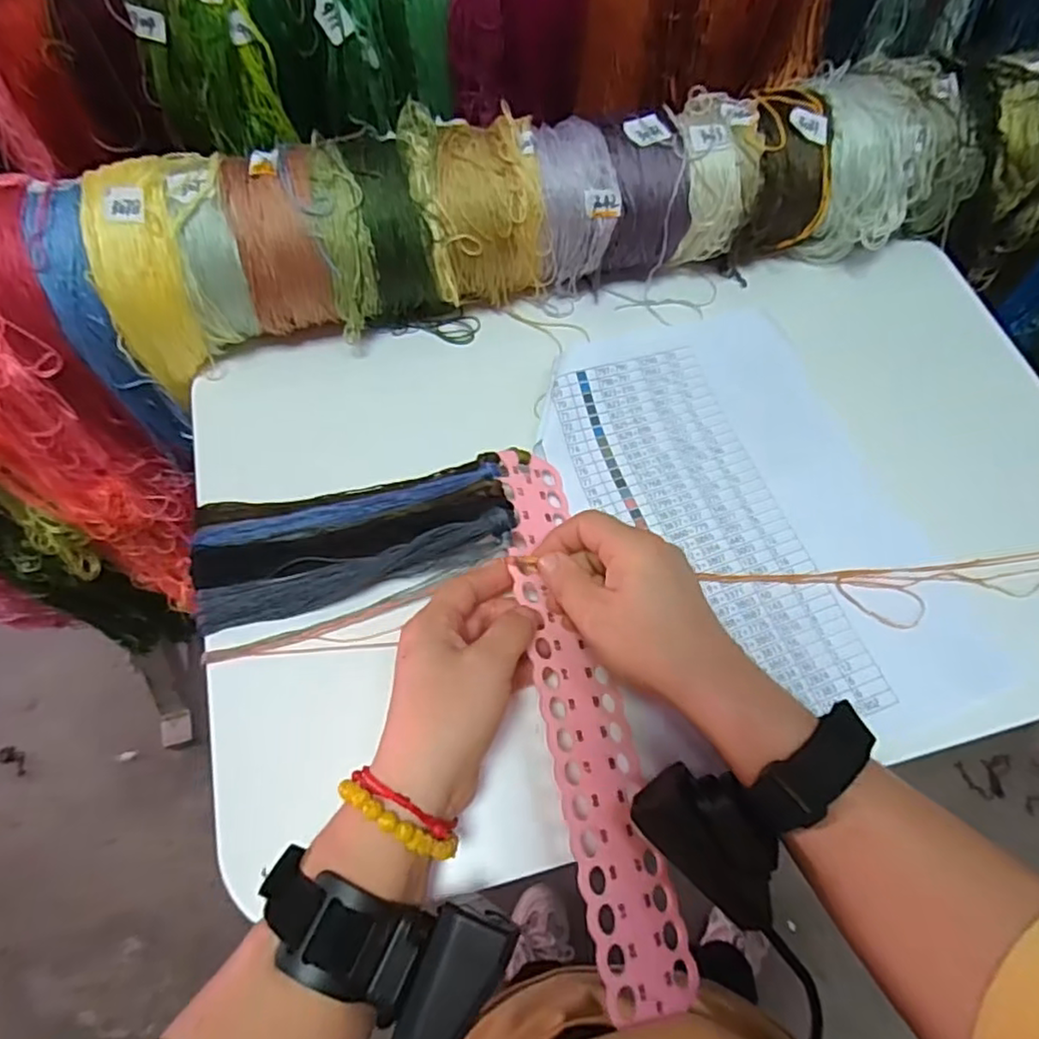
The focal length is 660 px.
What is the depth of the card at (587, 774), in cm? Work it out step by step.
Edges: (518, 451), (659, 1018)
True size: about 31.2 cm
Size in pixels = sqrt((659 - 518)^2 + (1018 - 451)^2) = 584 px
Depth = focal length * true size / size in pixels = 660 * 31.2 / 584 = 35.3 cm
